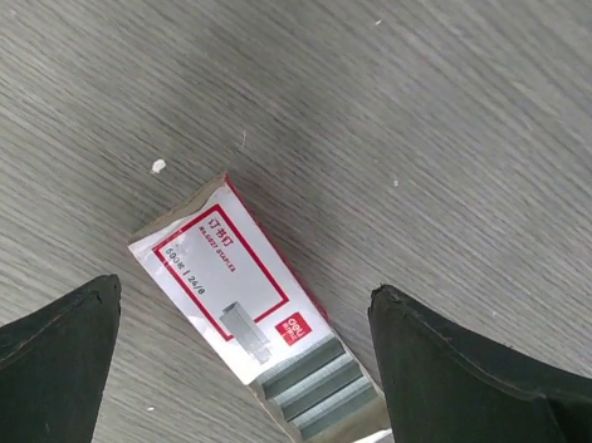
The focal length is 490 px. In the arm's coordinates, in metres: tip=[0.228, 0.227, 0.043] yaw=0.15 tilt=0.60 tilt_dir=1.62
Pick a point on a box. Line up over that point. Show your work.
Box: pixel (206, 251)
Going straight down, the gripper lands at: (240, 271)
Error right in the image ≈ -0.011 m
Error up in the image ≈ 0.007 m
Image right, in the arm's axes = (cos(yaw), sin(yaw)) = (cos(0.15), sin(0.15)) = (0.989, 0.149)
Image up, in the arm's axes = (-sin(yaw), cos(yaw)) = (-0.149, 0.989)
Move = error right * image right + error up * image up = -0.011 * (0.989, 0.149) + 0.007 * (-0.149, 0.989) = (-0.012, 0.005) m
Goal = tip + move = (0.228, 0.227) + (-0.012, 0.005) = (0.216, 0.232) m
Distance to move = sqrt((-0.012)^2 + 0.005^2) = 0.013 m
Already lined up (within 0.02 m)? 0.013 < 0.02, so yes
